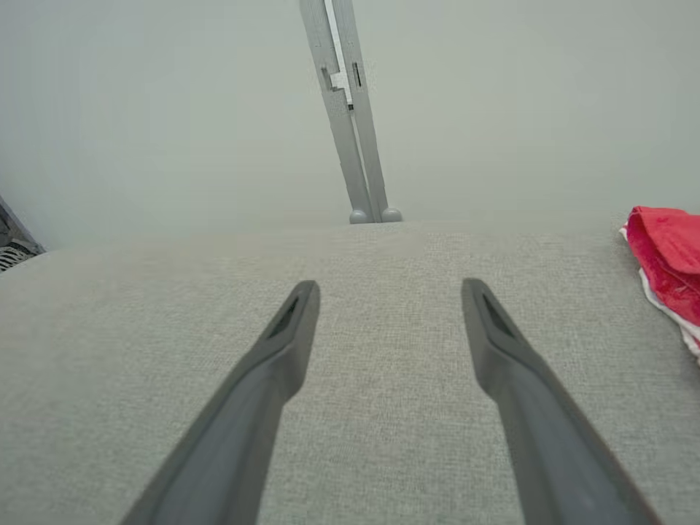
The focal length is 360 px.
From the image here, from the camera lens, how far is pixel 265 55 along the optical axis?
62.2cm

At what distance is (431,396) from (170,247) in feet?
1.28

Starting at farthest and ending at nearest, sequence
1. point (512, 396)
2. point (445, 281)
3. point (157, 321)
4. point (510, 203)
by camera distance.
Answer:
point (510, 203), point (157, 321), point (445, 281), point (512, 396)

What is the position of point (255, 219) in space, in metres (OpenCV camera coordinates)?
(-0.215, -0.100, 0.844)

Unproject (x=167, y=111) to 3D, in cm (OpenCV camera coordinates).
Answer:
(-36.5, -30.2, 73.9)

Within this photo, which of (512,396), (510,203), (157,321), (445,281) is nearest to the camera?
(512,396)

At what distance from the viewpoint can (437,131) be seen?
61.3 cm

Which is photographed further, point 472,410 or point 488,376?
point 472,410

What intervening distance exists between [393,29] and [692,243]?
50.1 cm

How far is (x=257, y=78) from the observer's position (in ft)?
2.13

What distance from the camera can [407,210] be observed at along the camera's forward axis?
720mm

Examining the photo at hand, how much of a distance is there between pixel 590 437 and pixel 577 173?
65.9 centimetres

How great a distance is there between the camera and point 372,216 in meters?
0.75

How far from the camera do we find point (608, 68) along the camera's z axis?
19.25 inches

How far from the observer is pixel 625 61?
1.565 ft

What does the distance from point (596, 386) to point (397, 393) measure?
0.11 metres

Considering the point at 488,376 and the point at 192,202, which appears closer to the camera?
the point at 488,376

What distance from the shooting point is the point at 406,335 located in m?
0.24

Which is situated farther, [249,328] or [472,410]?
[249,328]

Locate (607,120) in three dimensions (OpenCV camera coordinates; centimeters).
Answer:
(40.3, -22.3, 52.8)

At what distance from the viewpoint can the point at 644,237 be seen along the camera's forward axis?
0.807 ft

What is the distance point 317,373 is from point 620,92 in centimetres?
60.0

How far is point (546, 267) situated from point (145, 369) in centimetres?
31.7
